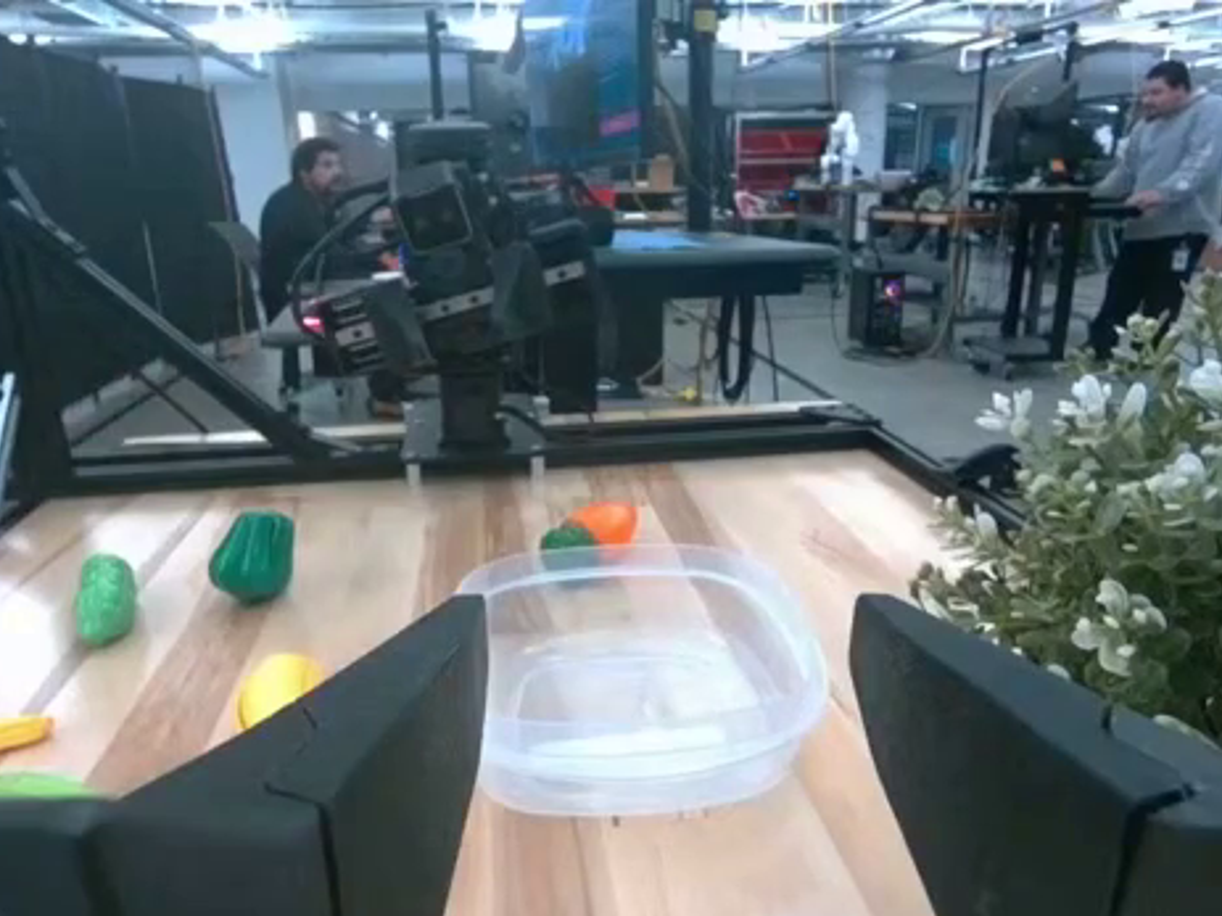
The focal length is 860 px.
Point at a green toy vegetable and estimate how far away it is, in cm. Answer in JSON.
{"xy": [252, 566], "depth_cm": 51.7}
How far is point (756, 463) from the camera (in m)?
0.772
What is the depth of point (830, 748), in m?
0.388
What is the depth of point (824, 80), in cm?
467.2
